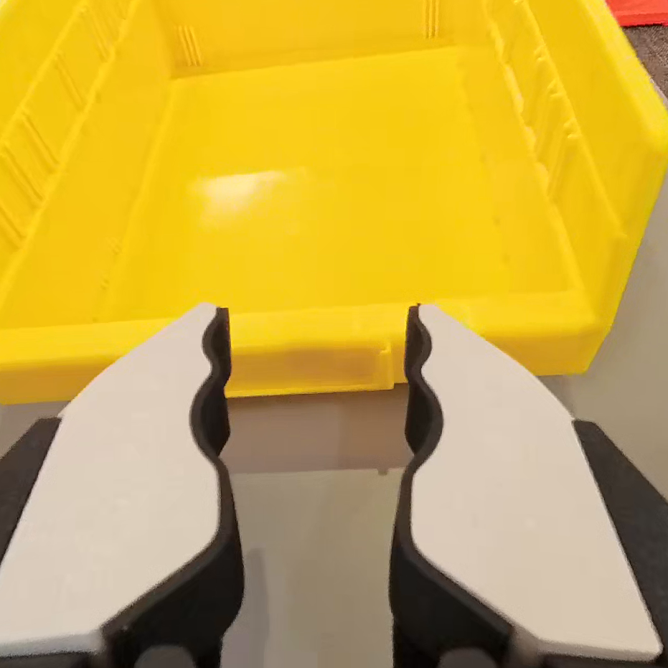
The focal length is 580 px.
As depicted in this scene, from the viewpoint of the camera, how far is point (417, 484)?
0.263 ft

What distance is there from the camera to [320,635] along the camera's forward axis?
17.0cm

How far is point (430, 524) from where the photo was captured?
0.074 metres

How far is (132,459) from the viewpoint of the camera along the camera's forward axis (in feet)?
0.270

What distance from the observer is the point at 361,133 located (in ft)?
1.067

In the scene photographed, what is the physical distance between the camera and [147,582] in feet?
0.215

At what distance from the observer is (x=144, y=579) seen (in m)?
0.066

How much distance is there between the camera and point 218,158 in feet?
1.067

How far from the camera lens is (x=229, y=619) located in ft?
0.245
